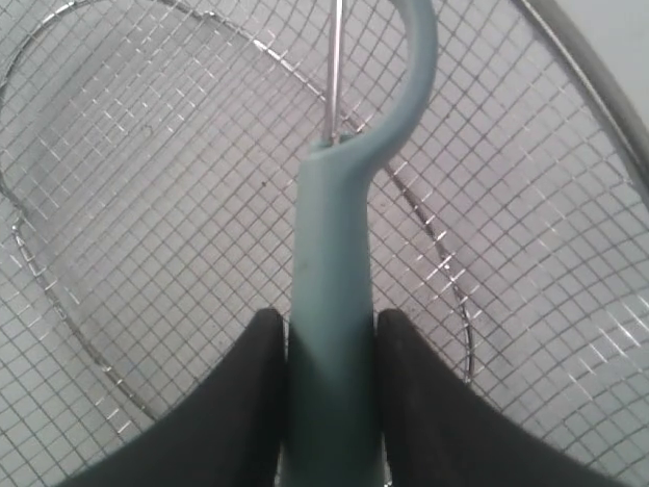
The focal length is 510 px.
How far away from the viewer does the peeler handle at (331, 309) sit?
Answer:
10.5cm
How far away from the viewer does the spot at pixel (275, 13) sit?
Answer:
18.3cm
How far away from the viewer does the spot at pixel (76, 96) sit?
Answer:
19.9cm
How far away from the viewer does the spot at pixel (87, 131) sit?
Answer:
19.8cm
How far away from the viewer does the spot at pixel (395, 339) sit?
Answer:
10.0cm
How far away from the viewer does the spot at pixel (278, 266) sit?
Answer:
18.5cm
